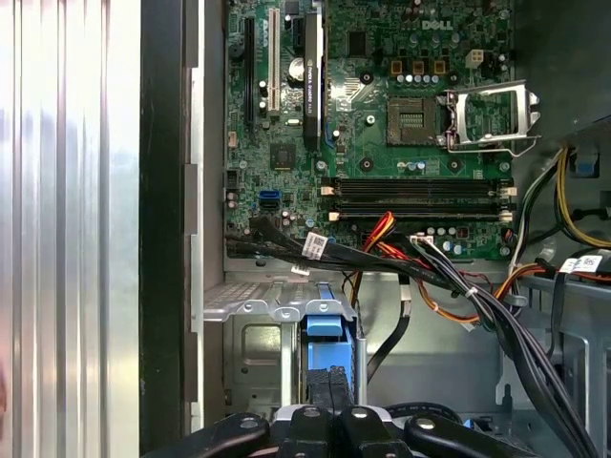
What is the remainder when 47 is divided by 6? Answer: Five
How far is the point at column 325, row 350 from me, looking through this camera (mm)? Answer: around 181 mm
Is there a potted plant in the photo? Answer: No, there is not.
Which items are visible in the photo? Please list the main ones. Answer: Green circuit board, memory slots, cables, metal computer case, blue plastic part, black gripper
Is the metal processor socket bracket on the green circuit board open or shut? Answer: The metal processor socket bracket is open.
